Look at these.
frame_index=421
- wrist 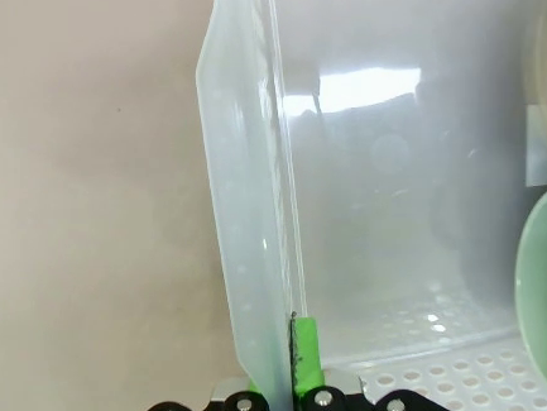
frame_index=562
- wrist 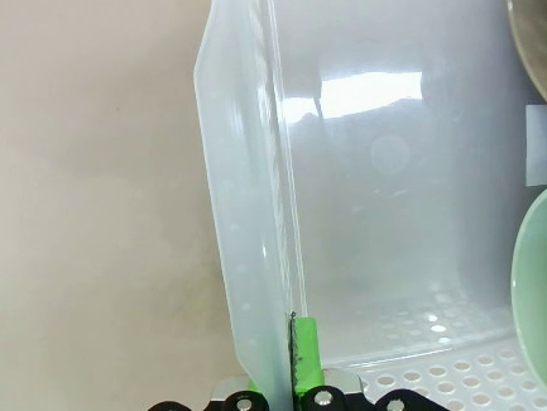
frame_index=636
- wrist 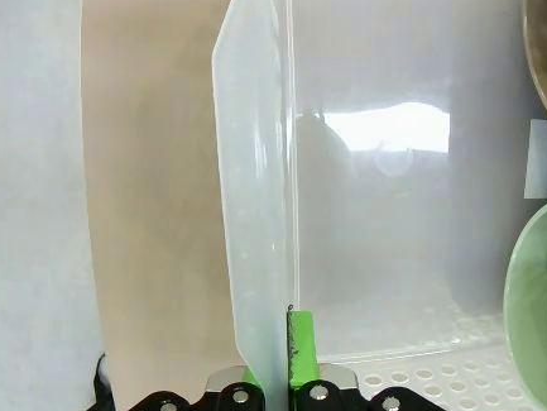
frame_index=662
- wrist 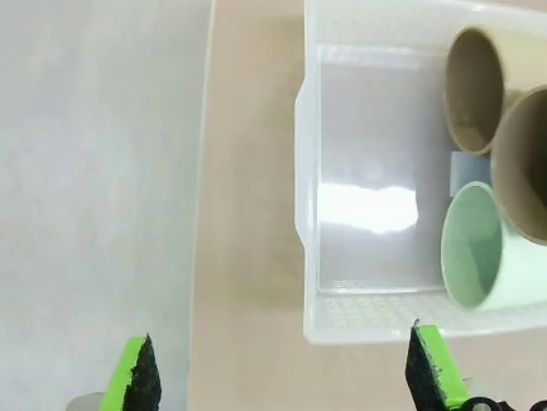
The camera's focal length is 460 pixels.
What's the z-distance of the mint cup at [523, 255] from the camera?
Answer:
252 millimetres
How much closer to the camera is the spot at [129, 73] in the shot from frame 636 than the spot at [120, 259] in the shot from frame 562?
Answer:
34 millimetres
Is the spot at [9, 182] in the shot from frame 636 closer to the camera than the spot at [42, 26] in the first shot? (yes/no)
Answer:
no
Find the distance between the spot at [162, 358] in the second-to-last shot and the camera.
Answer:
211 millimetres
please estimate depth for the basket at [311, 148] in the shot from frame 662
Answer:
289 millimetres
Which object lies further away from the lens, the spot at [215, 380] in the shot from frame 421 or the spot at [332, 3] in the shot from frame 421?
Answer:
the spot at [215, 380] in the shot from frame 421
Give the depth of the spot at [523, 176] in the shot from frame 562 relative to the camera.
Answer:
193 millimetres
